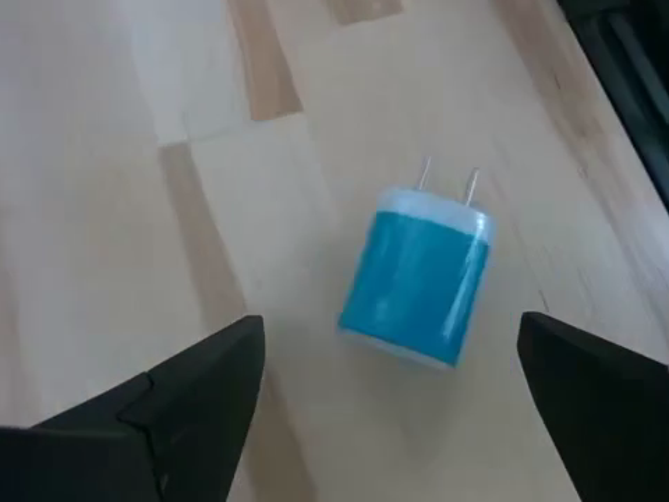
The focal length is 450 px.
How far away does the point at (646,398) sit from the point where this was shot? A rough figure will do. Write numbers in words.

Six centimetres.

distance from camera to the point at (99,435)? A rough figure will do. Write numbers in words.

Five centimetres.

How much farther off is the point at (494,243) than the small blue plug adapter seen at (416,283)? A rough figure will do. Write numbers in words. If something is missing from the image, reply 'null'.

Three centimetres.

